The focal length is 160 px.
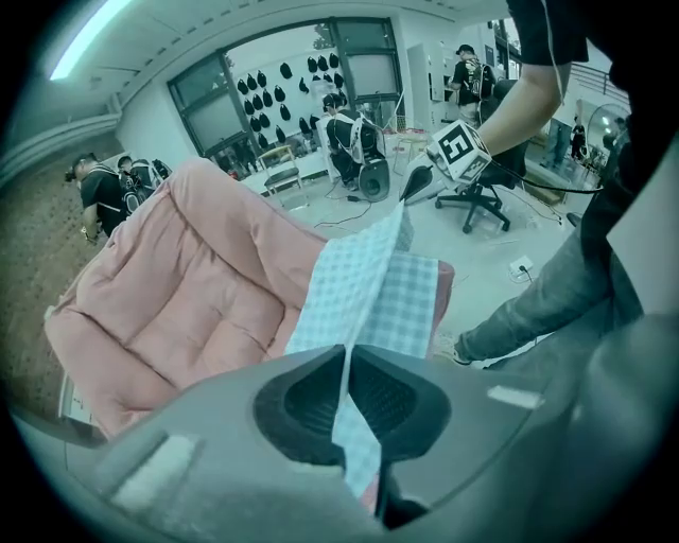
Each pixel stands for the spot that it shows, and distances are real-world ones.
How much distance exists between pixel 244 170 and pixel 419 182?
10.307ft

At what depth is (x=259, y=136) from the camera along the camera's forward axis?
2066mm

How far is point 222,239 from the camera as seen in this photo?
33.4cm

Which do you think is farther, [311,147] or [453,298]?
[311,147]

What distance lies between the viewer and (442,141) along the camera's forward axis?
20.7cm

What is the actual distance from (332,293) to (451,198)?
4.998 feet

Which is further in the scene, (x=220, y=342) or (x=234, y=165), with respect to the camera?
(x=234, y=165)

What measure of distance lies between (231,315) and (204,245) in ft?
0.657

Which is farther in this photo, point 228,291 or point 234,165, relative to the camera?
point 234,165

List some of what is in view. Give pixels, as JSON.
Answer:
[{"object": "fabric", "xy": [365, 297]}]

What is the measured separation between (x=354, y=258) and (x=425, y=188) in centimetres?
21.3

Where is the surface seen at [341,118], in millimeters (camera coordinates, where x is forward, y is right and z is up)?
(1260, -20, 1464)

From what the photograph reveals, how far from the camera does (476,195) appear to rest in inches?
41.29

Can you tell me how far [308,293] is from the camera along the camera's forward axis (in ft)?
0.893

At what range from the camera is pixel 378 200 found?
1.625 meters

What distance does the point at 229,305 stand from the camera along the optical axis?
358mm

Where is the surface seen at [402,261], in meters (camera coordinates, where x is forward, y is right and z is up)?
(0.235, 0.090, 0.006)

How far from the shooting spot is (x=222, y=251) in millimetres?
352
